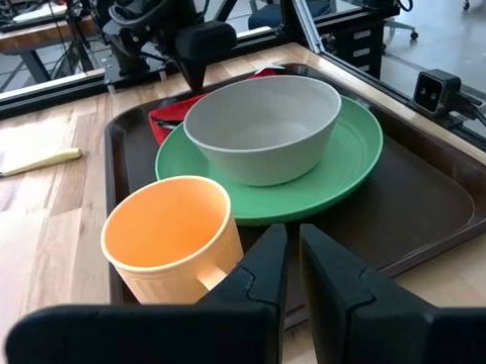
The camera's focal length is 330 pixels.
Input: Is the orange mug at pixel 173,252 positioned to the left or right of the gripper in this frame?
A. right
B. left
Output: B. left
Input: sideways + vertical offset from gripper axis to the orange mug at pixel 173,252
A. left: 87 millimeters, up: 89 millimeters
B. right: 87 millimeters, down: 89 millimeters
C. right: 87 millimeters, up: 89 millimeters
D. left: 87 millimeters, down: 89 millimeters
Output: D. left: 87 millimeters, down: 89 millimeters
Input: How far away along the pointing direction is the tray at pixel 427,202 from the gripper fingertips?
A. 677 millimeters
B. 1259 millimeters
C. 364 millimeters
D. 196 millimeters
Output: D. 196 millimeters
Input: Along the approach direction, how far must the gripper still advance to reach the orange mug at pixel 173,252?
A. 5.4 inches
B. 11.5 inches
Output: A. 5.4 inches
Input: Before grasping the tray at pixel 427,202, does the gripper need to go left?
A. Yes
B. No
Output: B. No
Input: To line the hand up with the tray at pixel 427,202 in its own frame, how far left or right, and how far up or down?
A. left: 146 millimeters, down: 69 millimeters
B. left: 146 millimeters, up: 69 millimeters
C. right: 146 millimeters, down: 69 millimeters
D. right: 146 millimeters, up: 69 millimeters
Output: C. right: 146 millimeters, down: 69 millimeters
